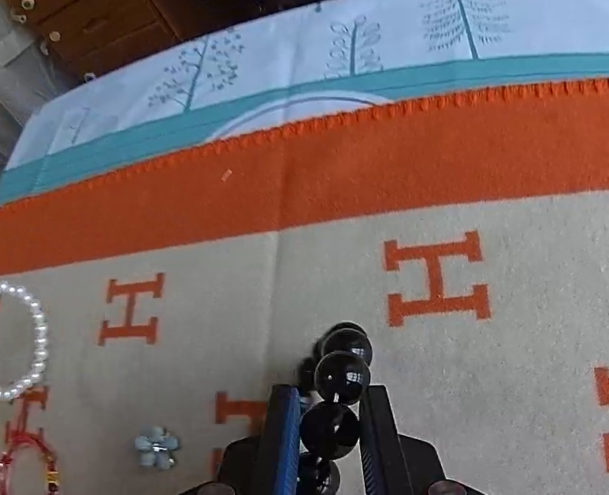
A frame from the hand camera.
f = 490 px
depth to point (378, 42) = 31.1 centimetres
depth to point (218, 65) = 36.3 centimetres
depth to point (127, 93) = 39.7 centimetres
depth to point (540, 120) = 23.4 centimetres
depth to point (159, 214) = 29.9 centimetres
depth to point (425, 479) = 8.3 centimetres
